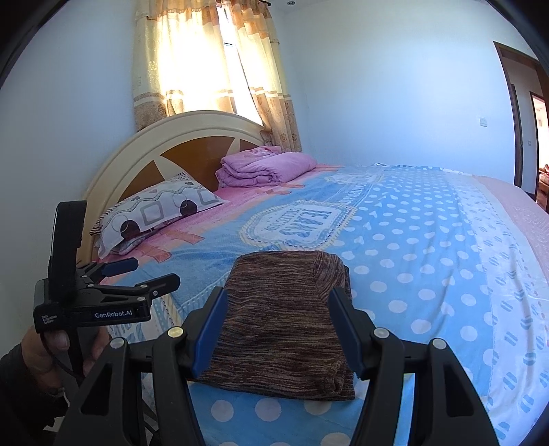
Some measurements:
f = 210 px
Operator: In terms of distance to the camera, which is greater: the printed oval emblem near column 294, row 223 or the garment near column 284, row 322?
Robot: the printed oval emblem
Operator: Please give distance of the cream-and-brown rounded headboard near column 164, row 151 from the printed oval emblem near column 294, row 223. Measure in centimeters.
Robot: 87.7cm
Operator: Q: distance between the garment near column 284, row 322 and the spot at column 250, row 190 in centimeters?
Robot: 91.0cm
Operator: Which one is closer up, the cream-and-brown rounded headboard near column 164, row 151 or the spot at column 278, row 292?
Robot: the spot at column 278, row 292
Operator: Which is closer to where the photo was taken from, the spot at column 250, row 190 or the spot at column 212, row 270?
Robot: the spot at column 212, row 270
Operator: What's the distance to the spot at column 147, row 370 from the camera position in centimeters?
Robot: 6.0cm
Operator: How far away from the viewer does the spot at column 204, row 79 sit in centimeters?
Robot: 109.2cm
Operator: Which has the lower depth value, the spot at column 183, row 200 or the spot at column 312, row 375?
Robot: the spot at column 312, row 375
